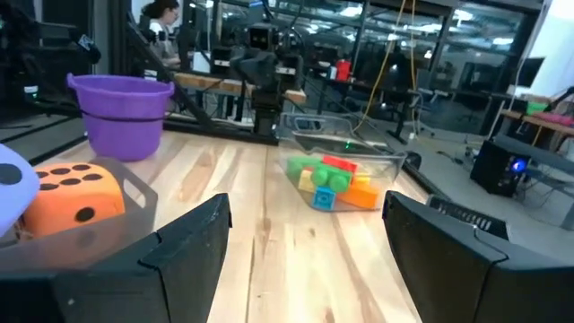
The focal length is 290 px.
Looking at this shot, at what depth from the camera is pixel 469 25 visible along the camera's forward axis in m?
4.53

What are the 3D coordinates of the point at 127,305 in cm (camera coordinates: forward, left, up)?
(4.8, 2.6, -2.4)

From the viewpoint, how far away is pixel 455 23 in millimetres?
4536

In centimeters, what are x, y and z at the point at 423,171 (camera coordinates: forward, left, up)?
(329.1, -157.3, -15.3)

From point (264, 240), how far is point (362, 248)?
0.462 ft

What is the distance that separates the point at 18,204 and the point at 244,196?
307 millimetres

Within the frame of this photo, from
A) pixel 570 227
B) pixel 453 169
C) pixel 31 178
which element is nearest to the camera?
pixel 31 178

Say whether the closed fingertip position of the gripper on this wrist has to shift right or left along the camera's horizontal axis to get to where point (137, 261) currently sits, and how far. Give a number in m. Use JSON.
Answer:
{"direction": "left", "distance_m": 0.041}

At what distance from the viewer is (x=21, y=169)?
217 mm

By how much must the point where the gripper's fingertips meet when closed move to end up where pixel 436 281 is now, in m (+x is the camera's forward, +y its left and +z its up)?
(-0.034, -0.029, -0.014)

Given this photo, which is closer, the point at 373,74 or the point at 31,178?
the point at 31,178

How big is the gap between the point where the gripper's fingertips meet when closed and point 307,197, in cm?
40.7

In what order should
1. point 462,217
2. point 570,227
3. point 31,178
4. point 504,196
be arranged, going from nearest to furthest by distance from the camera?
point 31,178 → point 462,217 → point 570,227 → point 504,196

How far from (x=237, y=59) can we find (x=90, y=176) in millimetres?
322

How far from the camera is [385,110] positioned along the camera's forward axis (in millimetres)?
4374

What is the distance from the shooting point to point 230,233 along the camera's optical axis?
1.286ft

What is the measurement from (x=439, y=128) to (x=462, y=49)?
1304 millimetres

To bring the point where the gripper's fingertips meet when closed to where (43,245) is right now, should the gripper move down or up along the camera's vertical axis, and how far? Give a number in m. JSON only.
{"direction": "down", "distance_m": 0.048}

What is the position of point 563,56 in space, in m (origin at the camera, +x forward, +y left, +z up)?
(3.203, -3.097, 1.124)

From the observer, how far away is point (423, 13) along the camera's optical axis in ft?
14.53

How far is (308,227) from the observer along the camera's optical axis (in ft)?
1.43

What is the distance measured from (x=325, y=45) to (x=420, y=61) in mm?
1623

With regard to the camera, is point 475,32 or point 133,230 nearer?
point 133,230

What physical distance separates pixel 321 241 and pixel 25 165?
1.090 feet

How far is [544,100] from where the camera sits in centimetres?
305.4

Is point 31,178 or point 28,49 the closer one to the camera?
point 31,178

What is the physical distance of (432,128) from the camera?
16.430ft
